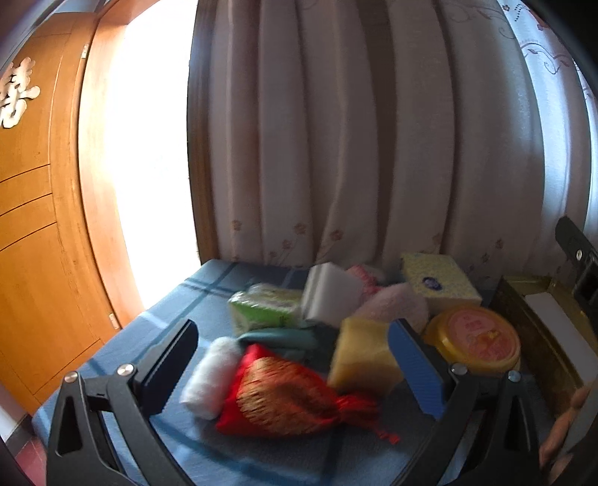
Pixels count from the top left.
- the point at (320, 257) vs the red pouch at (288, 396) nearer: the red pouch at (288, 396)
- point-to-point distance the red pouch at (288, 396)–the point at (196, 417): 8.4 centimetres
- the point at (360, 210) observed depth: 30.5 centimetres
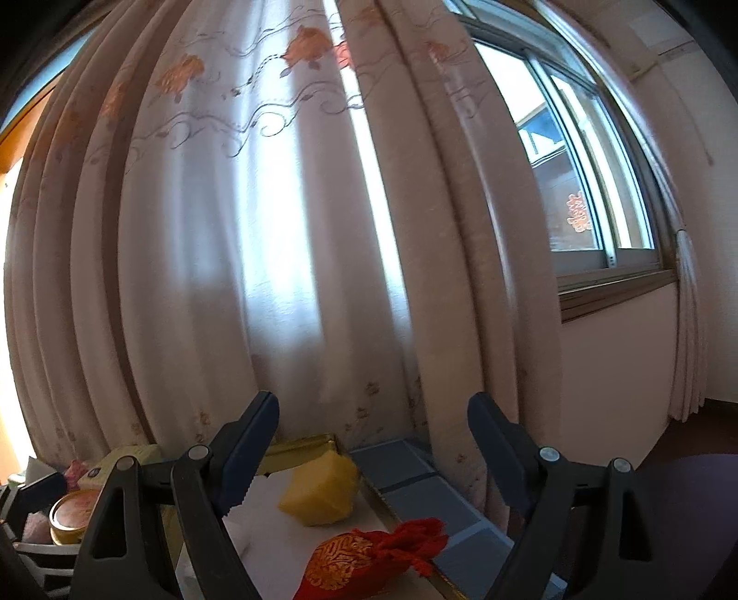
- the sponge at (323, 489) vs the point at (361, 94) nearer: the sponge at (323, 489)
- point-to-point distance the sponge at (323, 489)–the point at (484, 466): 17.3 centimetres
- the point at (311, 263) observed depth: 34.0 centimetres
